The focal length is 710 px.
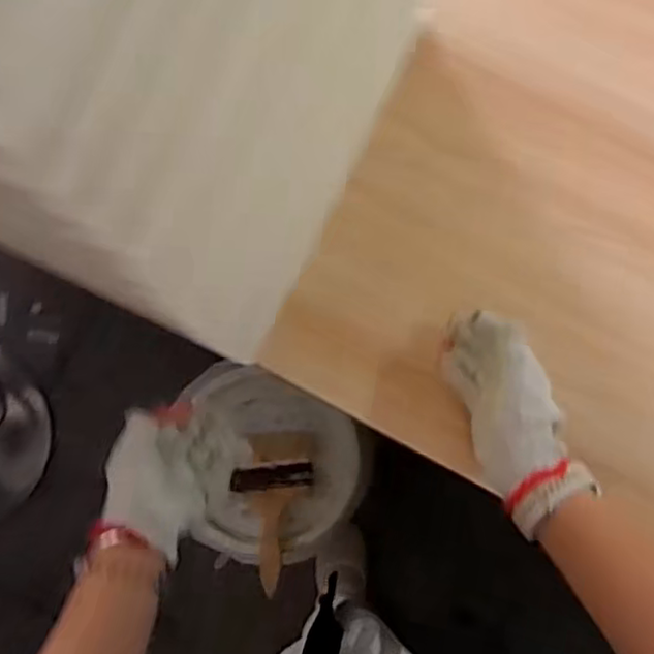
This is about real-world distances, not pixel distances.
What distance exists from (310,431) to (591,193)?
1.514 ft

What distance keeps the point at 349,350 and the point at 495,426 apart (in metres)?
0.135

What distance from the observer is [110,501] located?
559mm

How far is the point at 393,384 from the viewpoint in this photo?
1.983ft

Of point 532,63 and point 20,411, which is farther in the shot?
point 20,411

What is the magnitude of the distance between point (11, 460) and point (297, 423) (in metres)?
0.718

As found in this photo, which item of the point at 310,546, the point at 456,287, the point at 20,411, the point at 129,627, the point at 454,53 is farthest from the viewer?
the point at 20,411

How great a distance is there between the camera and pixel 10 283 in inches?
55.85

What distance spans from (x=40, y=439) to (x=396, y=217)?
1.050 meters

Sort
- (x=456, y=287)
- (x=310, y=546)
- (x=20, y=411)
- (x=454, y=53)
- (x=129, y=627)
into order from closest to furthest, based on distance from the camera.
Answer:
1. (x=129, y=627)
2. (x=456, y=287)
3. (x=454, y=53)
4. (x=310, y=546)
5. (x=20, y=411)

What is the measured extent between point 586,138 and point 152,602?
1.857ft

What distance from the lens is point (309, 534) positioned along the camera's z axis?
0.911 m

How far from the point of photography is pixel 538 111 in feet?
2.244

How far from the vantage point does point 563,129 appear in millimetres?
683

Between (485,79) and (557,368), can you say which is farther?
(485,79)

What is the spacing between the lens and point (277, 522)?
2.938ft

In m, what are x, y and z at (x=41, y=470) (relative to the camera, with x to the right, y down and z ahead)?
(-0.560, 0.282, 1.409)

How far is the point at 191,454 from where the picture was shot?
0.634m

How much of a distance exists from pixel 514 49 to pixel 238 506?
0.655 meters

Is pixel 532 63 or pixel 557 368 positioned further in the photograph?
pixel 532 63

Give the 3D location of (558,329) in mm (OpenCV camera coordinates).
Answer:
(204, 2, 620)

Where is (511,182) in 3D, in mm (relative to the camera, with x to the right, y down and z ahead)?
(179, -140, 678)

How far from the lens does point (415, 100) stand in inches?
26.08
